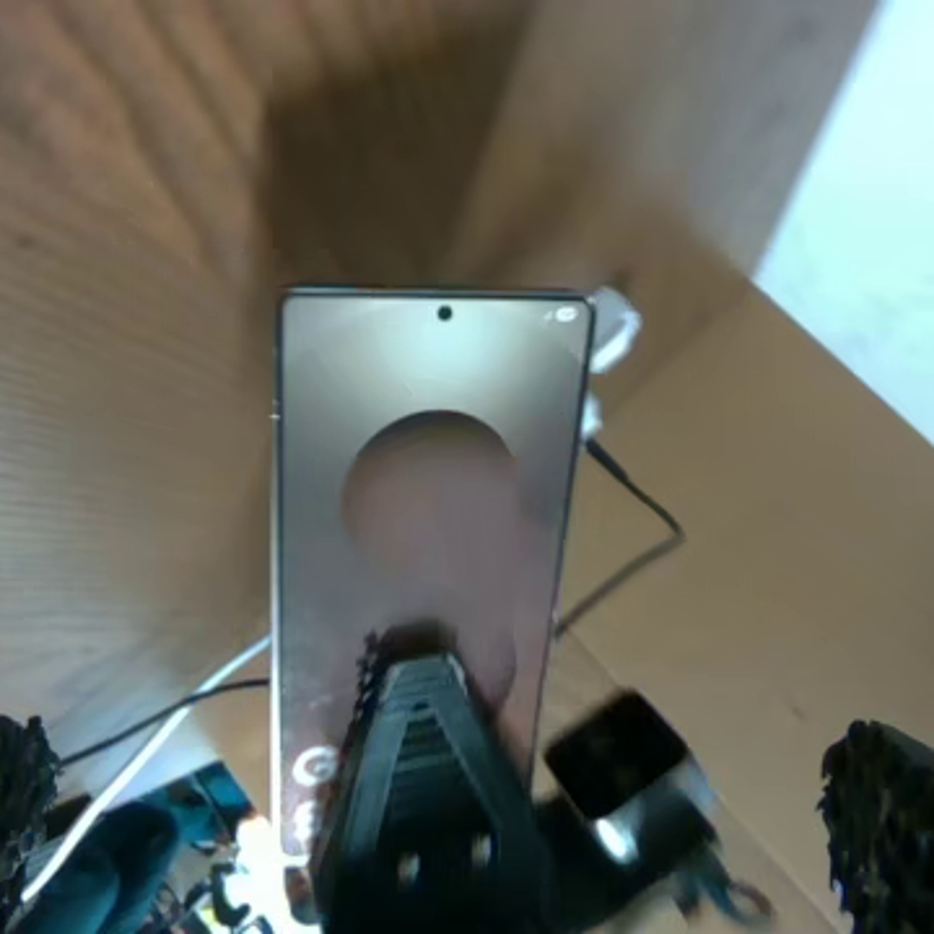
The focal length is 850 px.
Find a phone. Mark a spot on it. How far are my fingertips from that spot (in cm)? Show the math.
Where the fingertips would meet: pixel (436, 766), depth: about 9.5 cm
Phone: pixel (429, 377), depth: about 19.3 cm
Ahead = object depth - fingertip depth = 19.3 - 9.5 = 9.8 cm
Right of the fingertips: about -0.3 cm
Down from the fingertips: about -5.4 cm
Straight-line distance = sqrt(ahead^2 + right^2 + down^2) = sqrt(9.8^2 + (-0.3)^2 + (-5.4)^2) = 11.2 cm
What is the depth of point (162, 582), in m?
0.402
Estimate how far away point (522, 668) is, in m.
0.233
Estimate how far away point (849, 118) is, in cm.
58.2
